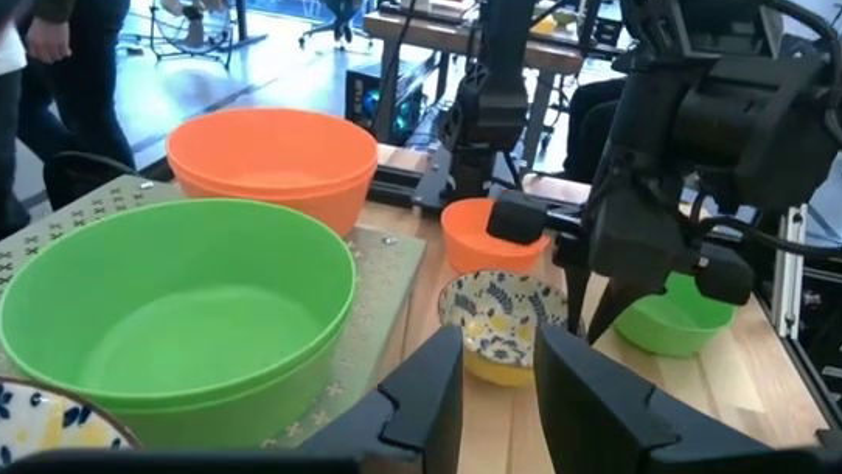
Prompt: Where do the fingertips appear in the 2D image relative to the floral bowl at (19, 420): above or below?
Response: Above

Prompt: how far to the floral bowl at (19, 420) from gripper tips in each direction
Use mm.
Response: 120 mm left; 24 mm down; 7 mm forward

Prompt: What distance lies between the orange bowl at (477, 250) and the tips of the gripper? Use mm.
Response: Approximately 401 mm

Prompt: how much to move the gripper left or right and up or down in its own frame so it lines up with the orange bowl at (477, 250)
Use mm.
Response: 11 mm right; 107 mm down

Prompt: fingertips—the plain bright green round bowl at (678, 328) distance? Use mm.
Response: Approximately 388 mm

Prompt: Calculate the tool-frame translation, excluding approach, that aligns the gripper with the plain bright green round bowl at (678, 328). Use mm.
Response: 187 mm right; 152 mm down

